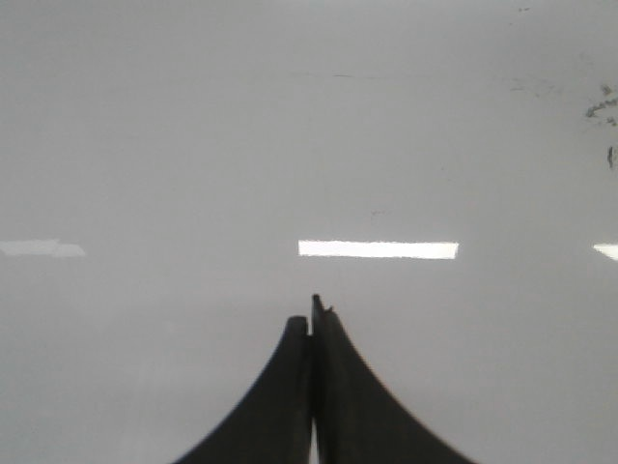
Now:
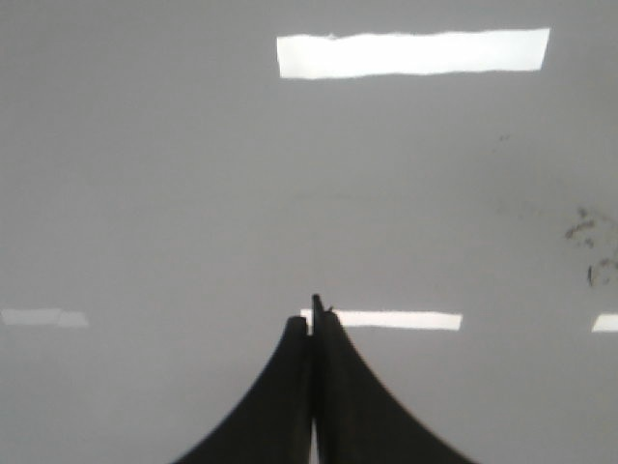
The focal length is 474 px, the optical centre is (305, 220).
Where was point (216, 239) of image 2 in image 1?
[204, 125]
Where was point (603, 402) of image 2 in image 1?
[616, 288]
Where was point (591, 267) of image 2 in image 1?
[612, 147]
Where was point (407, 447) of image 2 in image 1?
on the gripper
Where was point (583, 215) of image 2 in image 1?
[607, 92]
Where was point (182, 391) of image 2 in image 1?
[173, 283]
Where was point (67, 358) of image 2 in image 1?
[50, 251]
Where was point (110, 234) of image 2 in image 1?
[88, 121]
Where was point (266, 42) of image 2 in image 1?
out of view
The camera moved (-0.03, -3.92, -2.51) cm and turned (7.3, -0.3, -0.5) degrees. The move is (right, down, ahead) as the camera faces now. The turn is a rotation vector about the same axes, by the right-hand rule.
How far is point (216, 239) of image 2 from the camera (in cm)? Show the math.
Same point in image 1: (204, 125)
Lens distortion: small
With the camera's turn undone = (204, 125) rotated by (-7.3, 0.3, 0.5) degrees = (209, 186)
Shift in y = 186 - 239 = -53 px
Pixels from centre = 186 - 220 = -34 px
Depth = (focal length * move down - pixels from centre * move ahead) / shift = (474 * (-3.92) - (-34) * (-2.51)) / (-53) = (-1858.08 - 85.34) / (-53) = -1943.42 / (-53) = 36.7 cm
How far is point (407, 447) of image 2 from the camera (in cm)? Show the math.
Same point in image 1: it moves with the camera, so can't triangulate
Depth ~ 6.3 cm
